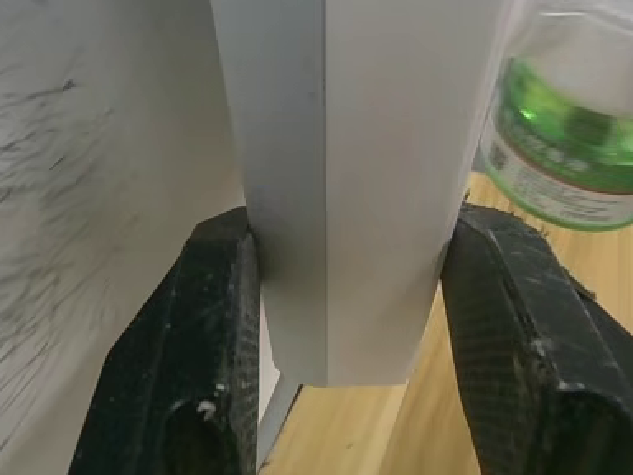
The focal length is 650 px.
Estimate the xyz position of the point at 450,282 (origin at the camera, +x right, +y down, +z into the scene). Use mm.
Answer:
(19, 6, 94)

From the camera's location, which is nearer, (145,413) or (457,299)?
(145,413)

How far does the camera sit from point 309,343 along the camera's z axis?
0.355 ft

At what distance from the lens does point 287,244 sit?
88 millimetres

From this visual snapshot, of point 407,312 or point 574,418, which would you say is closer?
point 574,418

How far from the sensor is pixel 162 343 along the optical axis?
0.069 meters

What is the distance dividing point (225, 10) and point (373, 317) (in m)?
0.054

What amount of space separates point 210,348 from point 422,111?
34 mm

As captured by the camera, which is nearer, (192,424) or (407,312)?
(192,424)

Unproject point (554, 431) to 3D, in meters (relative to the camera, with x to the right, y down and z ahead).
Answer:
(0.023, 0.018, 0.064)

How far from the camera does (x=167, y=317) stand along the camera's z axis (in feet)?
0.235

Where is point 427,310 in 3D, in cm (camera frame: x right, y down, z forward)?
(1.7, 1.1, 10.2)

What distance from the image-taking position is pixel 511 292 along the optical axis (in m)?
0.072

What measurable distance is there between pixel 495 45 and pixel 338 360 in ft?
0.202

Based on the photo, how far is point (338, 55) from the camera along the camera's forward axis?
2.58 inches

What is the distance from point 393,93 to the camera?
0.068m

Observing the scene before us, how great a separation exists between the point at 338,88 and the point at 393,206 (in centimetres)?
1.9

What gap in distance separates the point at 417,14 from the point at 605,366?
0.126 ft

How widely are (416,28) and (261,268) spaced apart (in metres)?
0.044

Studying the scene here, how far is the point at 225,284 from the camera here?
7.6 cm

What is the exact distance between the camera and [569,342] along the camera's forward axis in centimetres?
6.6
